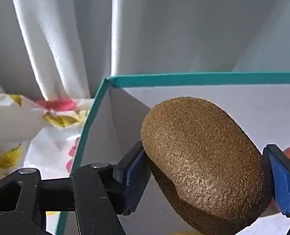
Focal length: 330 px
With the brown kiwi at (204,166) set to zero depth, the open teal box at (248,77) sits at 17.4 cm.
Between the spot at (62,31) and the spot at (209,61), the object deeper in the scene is the spot at (209,61).
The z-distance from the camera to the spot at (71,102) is 43.6 cm.
